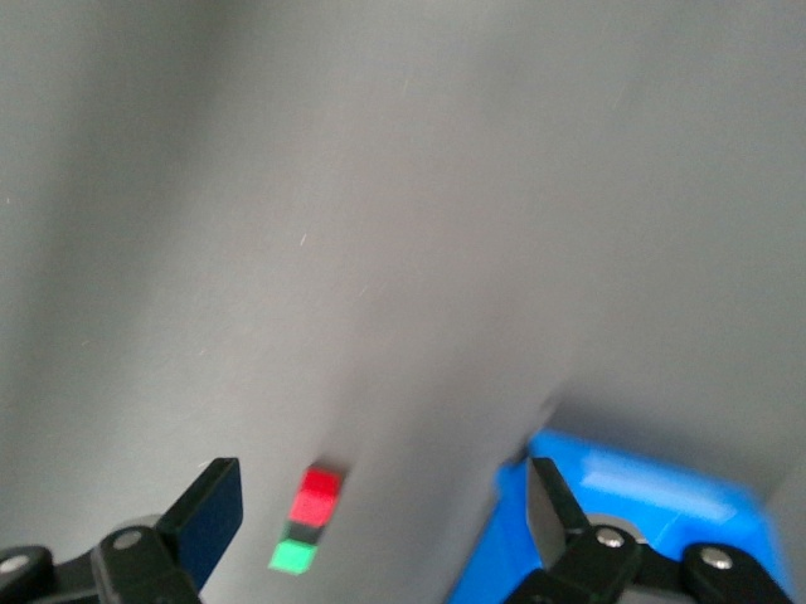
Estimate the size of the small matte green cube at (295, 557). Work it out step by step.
True size ≈ 4.1 cm
Edges: (274, 552), (311, 562)
Size in pixels = √((311 − 274)² + (562 − 552)²) = 38 px
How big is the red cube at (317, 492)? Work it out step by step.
True size ≈ 5.7 cm
Edges: (307, 524), (325, 471)
Size in pixels = √((325 − 307)² + (524 − 471)²) = 56 px
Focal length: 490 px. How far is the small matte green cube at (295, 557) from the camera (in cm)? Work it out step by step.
Depth = focal length × true size ÷ size in pixels = 490 × 4.1 ÷ 38 = 52.9 cm
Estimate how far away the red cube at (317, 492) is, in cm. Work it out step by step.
Depth = focal length × true size ÷ size in pixels = 490 × 5.7 ÷ 56 = 49.9 cm
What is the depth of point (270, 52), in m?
0.384
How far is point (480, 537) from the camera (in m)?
0.558
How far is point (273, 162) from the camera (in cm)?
41.2
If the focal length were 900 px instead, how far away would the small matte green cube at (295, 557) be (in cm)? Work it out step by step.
Depth = focal length × true size ÷ size in pixels = 900 × 4.1 ÷ 38 = 97.1 cm
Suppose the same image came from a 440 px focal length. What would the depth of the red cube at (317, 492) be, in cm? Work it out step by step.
Depth = focal length × true size ÷ size in pixels = 440 × 5.7 ÷ 56 = 44.8 cm
